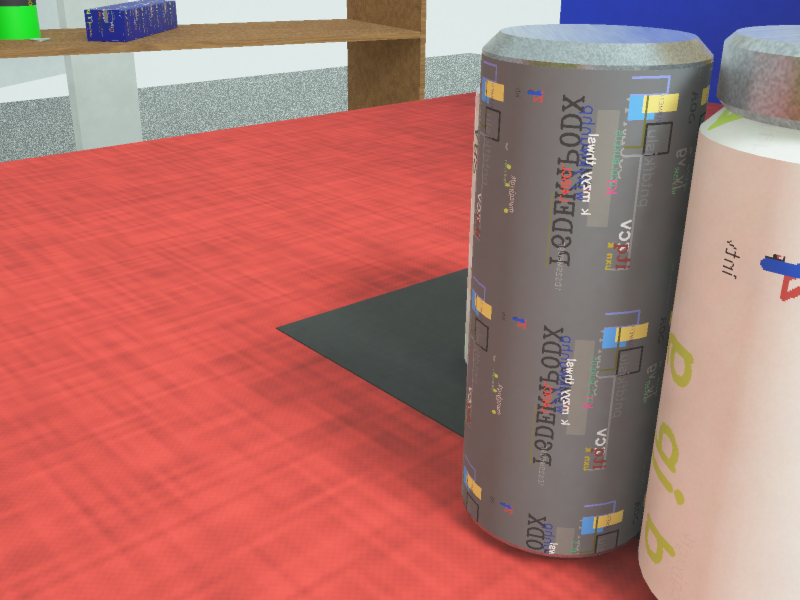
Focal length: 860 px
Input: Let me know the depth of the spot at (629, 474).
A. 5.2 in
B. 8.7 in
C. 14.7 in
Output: B
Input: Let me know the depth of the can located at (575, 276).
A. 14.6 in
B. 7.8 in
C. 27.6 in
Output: B
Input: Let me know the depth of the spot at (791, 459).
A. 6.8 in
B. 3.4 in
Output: A
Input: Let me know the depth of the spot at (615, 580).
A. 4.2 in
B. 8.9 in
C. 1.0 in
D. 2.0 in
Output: B
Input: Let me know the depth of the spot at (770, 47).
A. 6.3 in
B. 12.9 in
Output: A
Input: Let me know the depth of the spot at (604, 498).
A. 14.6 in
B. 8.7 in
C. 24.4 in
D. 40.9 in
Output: B
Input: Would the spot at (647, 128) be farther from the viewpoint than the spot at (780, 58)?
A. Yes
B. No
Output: A
